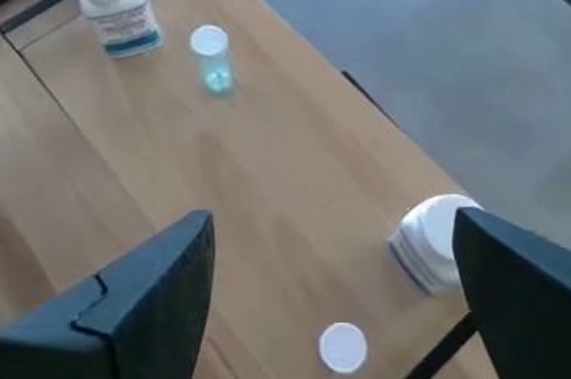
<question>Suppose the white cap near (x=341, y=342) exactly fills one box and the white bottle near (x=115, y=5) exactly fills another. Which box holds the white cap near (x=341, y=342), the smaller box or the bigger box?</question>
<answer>The smaller box.</answer>
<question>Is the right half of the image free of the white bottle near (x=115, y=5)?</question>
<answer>Yes.</answer>
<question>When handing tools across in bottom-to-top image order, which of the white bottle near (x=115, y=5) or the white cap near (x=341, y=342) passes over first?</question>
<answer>The white cap.</answer>
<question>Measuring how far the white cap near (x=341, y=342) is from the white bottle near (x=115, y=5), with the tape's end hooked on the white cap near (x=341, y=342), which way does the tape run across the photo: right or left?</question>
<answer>Left.</answer>
